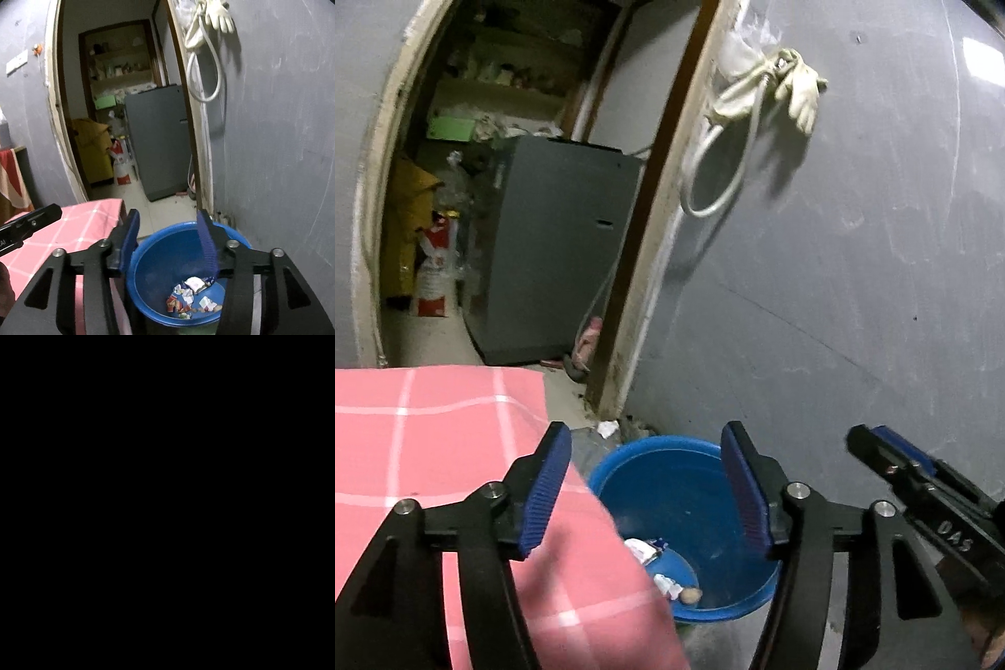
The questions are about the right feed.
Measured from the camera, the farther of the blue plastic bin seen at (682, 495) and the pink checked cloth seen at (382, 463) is the blue plastic bin.
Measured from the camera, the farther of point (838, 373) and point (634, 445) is point (838, 373).
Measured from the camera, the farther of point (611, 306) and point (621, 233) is point (621, 233).
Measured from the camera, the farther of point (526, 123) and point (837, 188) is point (526, 123).
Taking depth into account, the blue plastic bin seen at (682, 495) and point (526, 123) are 195.1 cm apart.
